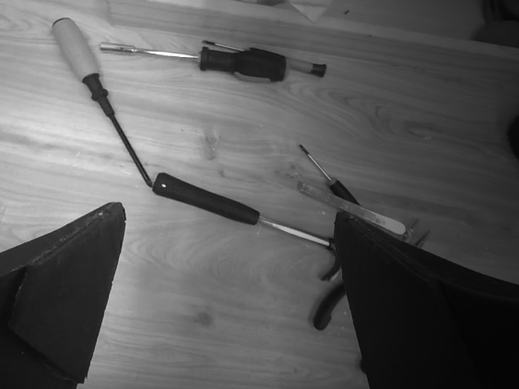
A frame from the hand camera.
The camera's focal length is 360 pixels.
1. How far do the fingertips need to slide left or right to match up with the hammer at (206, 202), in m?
Maybe 0.024 m to the left.
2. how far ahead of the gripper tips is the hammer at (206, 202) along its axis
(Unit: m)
0.117 m ahead.
